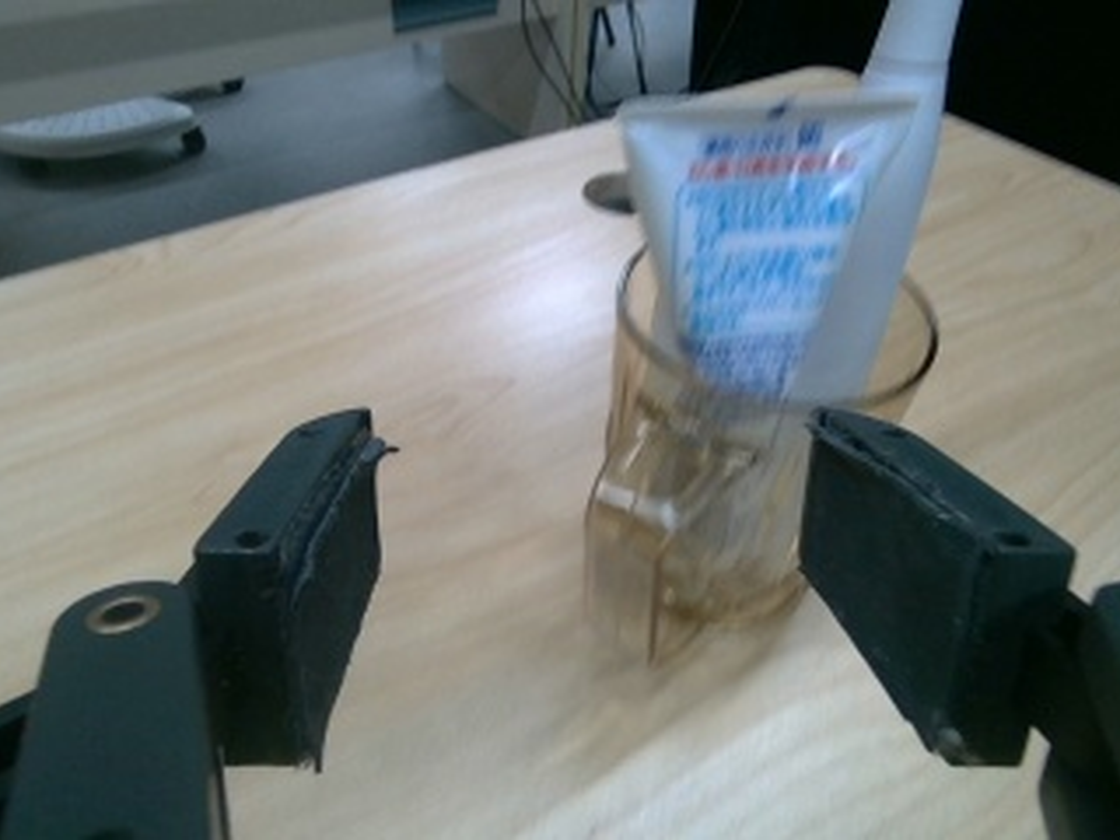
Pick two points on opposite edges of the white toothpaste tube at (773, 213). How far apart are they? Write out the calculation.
True size: about 6.1 cm
Endpoints: (767, 103), (783, 393)
Size in pixels = sqrt((783 - 767)^2 + (393 - 103)^2) = 290 px
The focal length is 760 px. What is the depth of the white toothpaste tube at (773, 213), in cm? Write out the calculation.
Depth = focal length * true size / size in pixels = 760 * 6.1 / 290 = 16.0 cm
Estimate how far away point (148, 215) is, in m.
1.478
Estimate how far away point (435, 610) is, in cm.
24.2
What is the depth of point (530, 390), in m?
0.314
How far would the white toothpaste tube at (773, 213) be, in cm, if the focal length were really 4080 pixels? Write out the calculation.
Depth = focal length * true size / size in pixels = 4080 * 6.1 / 290 = 85.8 cm
